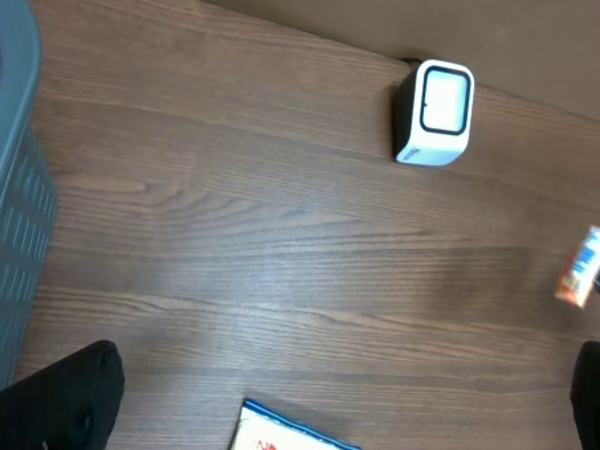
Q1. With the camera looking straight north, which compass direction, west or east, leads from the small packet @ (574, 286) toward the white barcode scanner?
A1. west

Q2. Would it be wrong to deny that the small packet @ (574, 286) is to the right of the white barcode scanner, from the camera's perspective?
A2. yes

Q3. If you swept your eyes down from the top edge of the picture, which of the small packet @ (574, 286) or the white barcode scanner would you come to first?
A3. the white barcode scanner

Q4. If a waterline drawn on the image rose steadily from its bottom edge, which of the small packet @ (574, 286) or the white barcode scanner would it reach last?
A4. the white barcode scanner

